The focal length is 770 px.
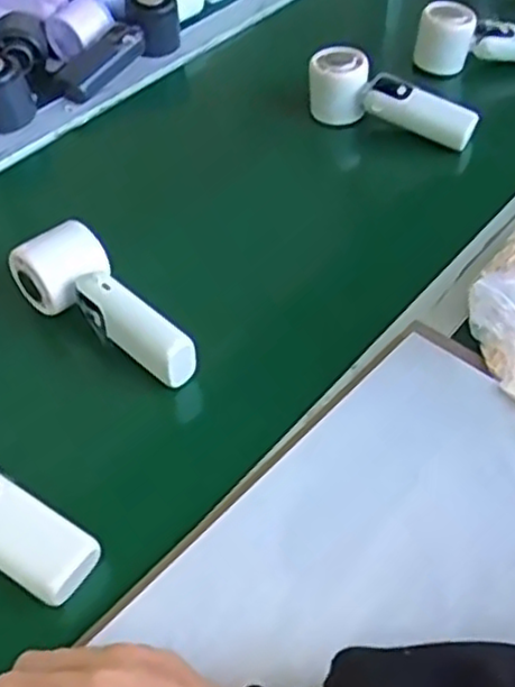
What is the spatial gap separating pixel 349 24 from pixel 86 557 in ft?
2.931

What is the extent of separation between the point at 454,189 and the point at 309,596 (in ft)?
1.536

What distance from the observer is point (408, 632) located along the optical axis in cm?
40.8

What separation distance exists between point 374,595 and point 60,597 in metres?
0.176

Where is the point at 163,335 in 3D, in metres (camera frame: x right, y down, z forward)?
(-0.064, -0.006, 0.528)

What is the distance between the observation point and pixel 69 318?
591 millimetres

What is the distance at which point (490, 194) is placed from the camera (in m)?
0.752

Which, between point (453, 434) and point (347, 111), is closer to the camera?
point (453, 434)

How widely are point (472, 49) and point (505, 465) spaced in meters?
0.526

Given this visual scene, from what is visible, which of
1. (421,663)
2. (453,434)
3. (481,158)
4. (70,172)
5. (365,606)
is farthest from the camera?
(70,172)

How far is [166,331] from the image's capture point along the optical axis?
0.528 metres

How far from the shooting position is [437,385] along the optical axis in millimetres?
505

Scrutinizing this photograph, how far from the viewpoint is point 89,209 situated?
0.948 meters

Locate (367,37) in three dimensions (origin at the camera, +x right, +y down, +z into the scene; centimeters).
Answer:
(16.4, -45.4, 114.5)

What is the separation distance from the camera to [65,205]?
957 mm

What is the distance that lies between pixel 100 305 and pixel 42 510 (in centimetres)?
15.6

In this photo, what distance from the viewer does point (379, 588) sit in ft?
1.385

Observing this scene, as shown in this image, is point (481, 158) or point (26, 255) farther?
point (481, 158)

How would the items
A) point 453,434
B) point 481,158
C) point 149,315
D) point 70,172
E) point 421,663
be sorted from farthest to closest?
point 70,172, point 481,158, point 149,315, point 453,434, point 421,663

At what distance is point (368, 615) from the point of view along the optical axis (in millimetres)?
412

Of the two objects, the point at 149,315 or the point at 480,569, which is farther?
the point at 149,315

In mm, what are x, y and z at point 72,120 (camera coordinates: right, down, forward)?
(-183, -221, 774)

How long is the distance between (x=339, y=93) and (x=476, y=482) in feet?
1.425
